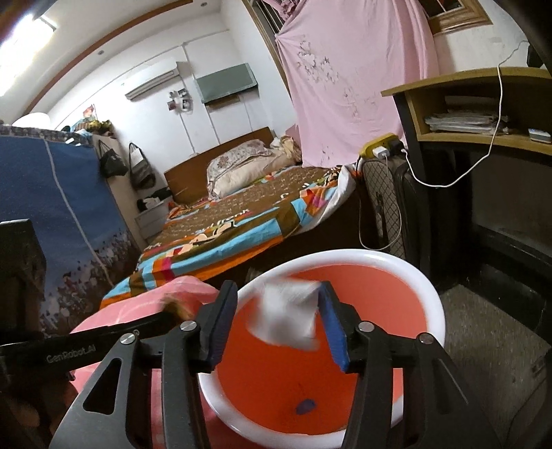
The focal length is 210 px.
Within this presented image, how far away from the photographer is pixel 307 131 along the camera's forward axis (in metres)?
1.60

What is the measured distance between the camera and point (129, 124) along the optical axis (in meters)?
2.07

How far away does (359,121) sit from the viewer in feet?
3.41

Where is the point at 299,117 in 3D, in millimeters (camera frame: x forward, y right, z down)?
(1623, 218, -961)

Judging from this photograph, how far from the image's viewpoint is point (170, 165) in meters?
2.39

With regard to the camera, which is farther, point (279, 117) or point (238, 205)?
point (279, 117)

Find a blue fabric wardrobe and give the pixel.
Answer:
[52, 207]

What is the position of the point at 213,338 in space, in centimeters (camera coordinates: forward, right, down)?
(7.4, -2.4, 4.3)

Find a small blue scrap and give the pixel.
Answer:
(305,407)

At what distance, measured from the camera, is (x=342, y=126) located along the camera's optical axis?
1.22 meters

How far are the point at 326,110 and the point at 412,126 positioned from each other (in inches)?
40.48

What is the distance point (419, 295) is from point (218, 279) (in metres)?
0.61

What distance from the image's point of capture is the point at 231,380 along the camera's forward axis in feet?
0.66

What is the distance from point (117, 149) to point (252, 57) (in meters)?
2.02

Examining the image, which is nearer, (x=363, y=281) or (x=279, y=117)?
(x=363, y=281)

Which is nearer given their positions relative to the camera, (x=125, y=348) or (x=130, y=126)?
(x=125, y=348)

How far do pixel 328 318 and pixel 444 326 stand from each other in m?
0.14

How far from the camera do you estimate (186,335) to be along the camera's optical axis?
0.07 metres

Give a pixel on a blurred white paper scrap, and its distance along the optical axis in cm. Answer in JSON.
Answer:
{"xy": [286, 314], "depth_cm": 11.1}

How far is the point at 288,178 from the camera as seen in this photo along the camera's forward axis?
155.0cm
